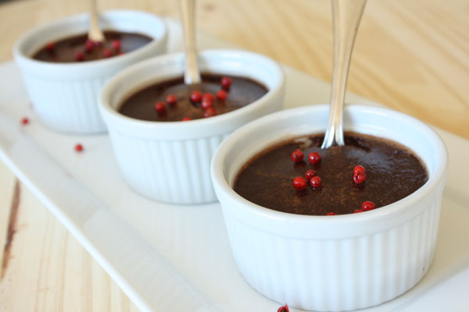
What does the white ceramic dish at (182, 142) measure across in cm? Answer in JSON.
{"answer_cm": 8.7}
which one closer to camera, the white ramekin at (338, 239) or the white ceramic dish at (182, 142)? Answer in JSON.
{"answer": "white ramekin"}
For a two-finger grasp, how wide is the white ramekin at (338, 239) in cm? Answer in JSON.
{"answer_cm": 8.0}
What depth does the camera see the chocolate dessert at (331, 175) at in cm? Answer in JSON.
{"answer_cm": 37.3}
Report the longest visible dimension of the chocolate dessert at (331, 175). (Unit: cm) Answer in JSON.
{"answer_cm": 7.8}
